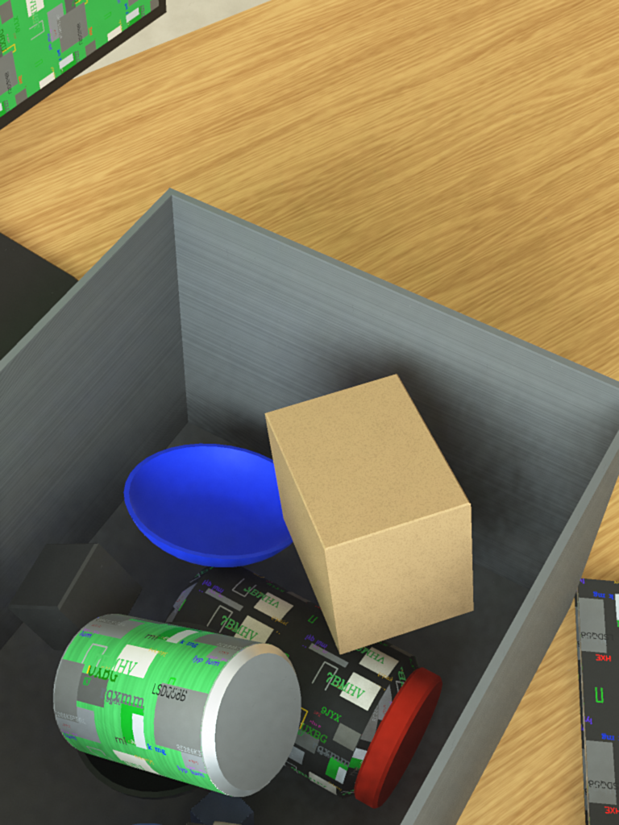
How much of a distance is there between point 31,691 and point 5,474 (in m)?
0.155

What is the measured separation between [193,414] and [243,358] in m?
0.097

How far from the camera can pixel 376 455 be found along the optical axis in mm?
679

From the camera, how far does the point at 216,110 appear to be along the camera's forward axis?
1159mm

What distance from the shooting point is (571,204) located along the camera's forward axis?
3.598 feet

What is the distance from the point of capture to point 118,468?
86.5 cm

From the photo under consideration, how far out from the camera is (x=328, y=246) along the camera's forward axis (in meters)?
1.058

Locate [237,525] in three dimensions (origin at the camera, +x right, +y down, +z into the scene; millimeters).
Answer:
(-44, 69, 800)

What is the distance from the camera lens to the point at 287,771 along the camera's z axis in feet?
2.552

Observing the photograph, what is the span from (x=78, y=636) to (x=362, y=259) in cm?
47.0

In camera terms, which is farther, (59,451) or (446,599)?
(59,451)

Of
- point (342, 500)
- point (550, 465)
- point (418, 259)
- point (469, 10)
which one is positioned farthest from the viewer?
point (469, 10)

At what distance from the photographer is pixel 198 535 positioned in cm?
78.6

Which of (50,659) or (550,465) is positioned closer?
(550,465)

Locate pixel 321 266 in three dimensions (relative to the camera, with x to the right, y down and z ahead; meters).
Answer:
(0.007, -0.083, 0.743)

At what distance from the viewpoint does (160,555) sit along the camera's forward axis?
0.868 meters

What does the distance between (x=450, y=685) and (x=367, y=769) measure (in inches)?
4.82
